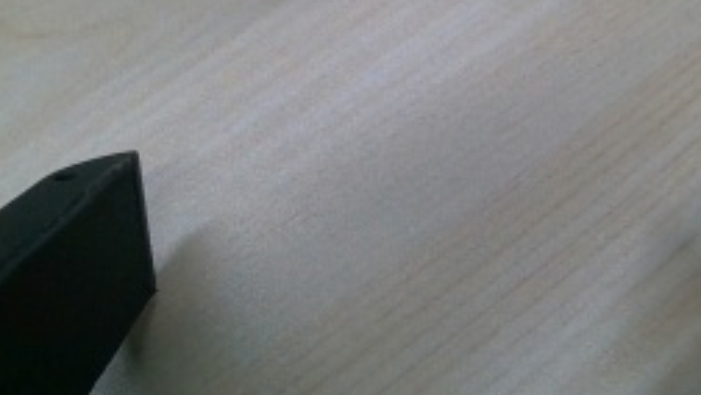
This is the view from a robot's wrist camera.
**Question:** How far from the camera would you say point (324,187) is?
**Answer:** Roughly 10.8 centimeters.

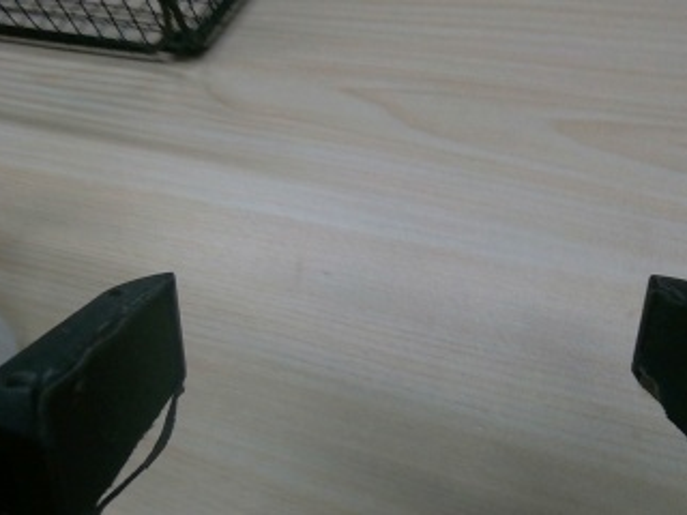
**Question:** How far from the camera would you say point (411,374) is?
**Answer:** Roughly 13.4 centimeters.

